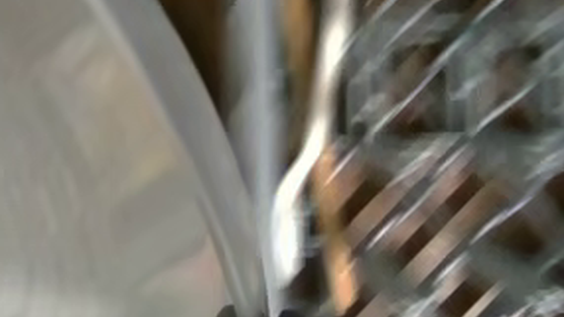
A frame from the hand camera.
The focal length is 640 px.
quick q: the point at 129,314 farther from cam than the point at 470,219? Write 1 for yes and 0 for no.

0

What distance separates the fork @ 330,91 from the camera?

Looks like 296 mm.

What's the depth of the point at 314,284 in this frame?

I'd estimate 311 mm.

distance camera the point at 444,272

It's about 321 mm away.

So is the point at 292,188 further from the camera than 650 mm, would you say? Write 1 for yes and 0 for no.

0

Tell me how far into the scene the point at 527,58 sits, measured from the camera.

Maybe 305 mm.

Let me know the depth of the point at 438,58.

Somewhere near 300 mm.

